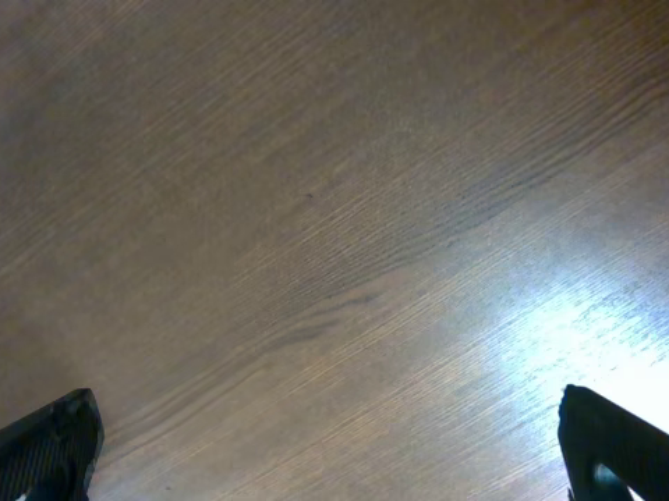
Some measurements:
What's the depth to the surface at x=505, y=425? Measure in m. 0.362 m.
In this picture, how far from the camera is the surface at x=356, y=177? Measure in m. 0.339 m.
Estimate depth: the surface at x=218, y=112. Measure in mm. 332 mm.
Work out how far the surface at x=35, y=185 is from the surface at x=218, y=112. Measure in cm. 15.2 cm.
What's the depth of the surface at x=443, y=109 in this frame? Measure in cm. 33.4 cm.
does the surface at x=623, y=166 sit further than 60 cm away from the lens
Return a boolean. False
